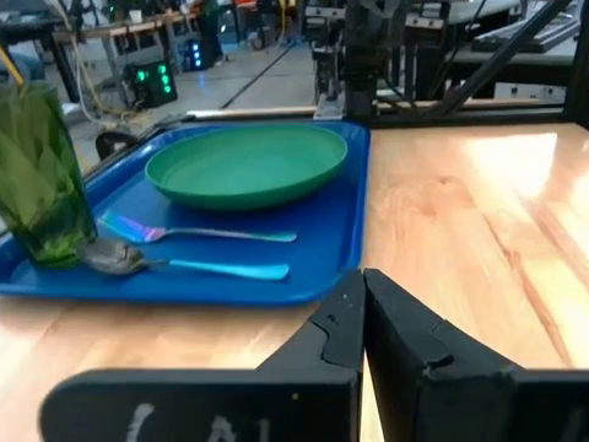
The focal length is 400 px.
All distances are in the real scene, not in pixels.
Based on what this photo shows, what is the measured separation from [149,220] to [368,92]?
16.41 inches

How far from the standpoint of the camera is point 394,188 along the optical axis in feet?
1.59

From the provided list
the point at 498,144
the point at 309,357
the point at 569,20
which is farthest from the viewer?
the point at 569,20

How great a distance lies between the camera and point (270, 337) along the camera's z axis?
0.29 metres

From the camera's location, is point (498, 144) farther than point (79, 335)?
Yes

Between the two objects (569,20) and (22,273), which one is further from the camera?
(569,20)

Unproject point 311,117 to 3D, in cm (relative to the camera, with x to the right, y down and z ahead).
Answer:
(3.2, -19.3, 74.4)

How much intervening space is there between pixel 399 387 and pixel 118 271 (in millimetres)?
355

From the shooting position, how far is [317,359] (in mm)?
61

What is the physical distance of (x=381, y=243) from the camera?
384 mm

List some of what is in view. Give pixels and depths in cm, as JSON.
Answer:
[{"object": "fork", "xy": [194, 231], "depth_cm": 43.1}]

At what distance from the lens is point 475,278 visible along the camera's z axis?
320mm

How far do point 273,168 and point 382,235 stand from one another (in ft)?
0.71

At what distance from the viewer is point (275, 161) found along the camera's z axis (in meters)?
0.57

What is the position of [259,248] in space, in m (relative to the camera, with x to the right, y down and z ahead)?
(-0.034, 0.027, 0.398)

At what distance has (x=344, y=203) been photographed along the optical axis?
1.526 ft

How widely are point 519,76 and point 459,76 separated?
0.14 metres

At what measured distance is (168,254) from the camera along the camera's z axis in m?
0.41
